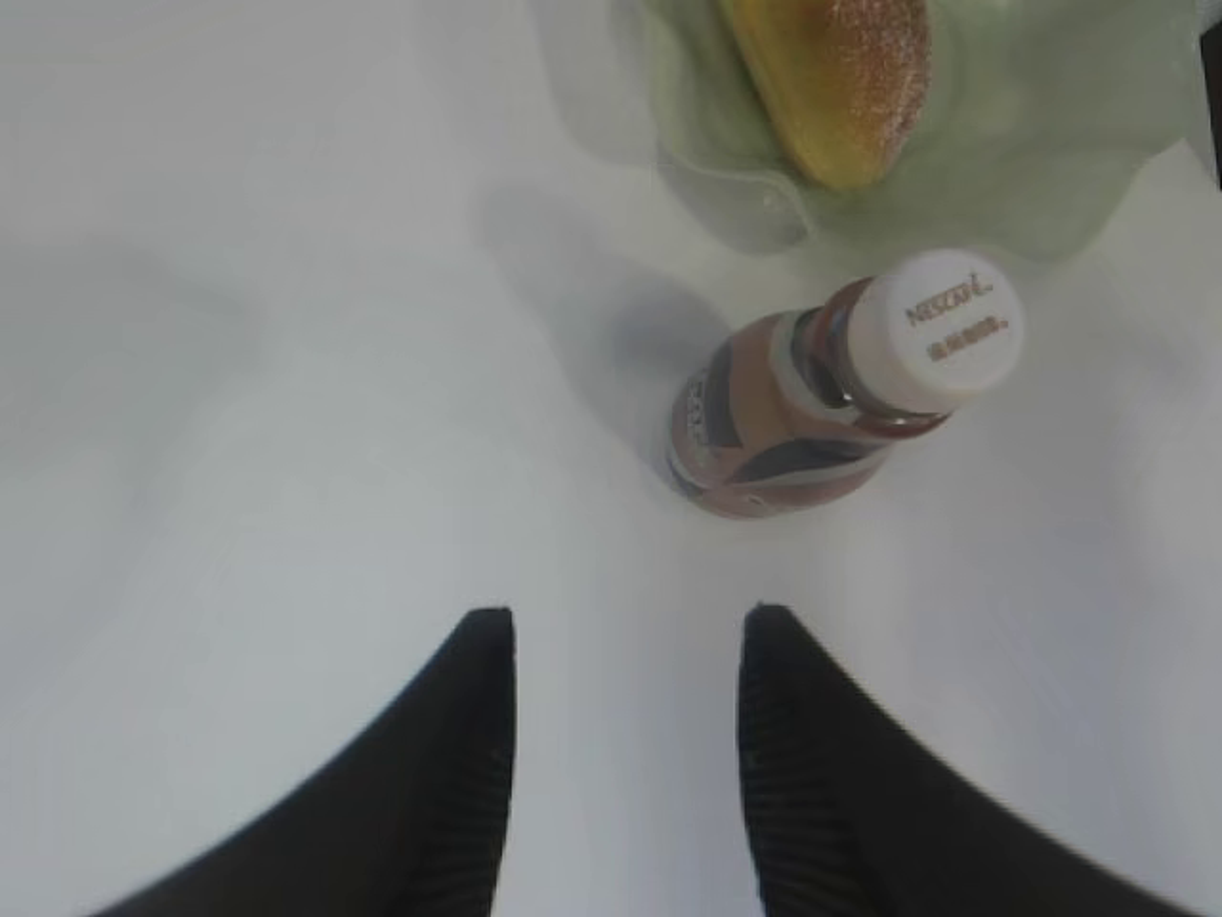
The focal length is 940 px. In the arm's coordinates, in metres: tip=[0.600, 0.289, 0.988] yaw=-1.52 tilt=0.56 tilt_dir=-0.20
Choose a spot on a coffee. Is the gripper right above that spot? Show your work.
Coffee: pixel (841, 392)
Going straight down, the gripper lands at: (522, 620)
Error right in the image: about 0.061 m
Error up in the image: about 0.055 m
Image right, in the arm's axes = (cos(yaw), sin(yaw)) = (cos(-1.52), sin(-1.52)) = (0.051, -0.999)
Image up, in the arm's axes = (-sin(yaw), cos(yaw)) = (0.999, 0.051)
Move = error right * image right + error up * image up = 0.061 * (0.051, -0.999) + 0.055 * (0.999, 0.051) = (0.058, -0.058) m
Target = tip + move = (0.600, 0.289) + (0.058, -0.058) = (0.658, 0.231) m
Length of the move = sqrt(0.058^2 + (-0.058)^2) = 0.082 m
Lined up (within 0.02 m)? 0.082 >= 0.02, so no
